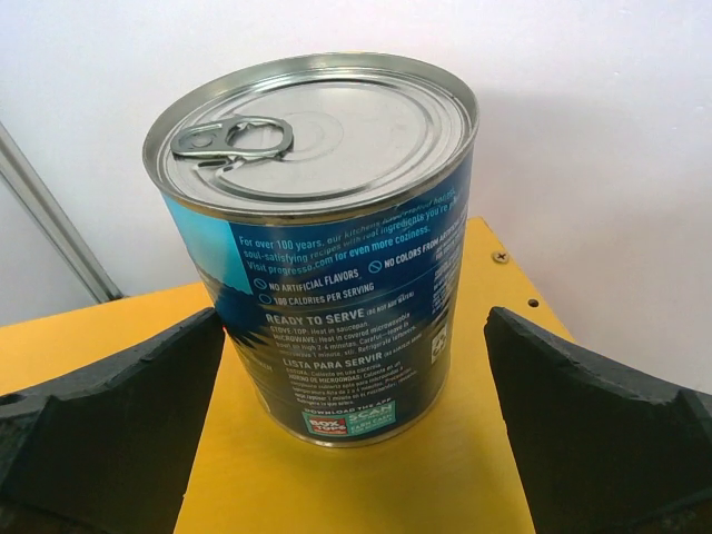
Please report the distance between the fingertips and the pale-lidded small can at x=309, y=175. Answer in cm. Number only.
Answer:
6.6
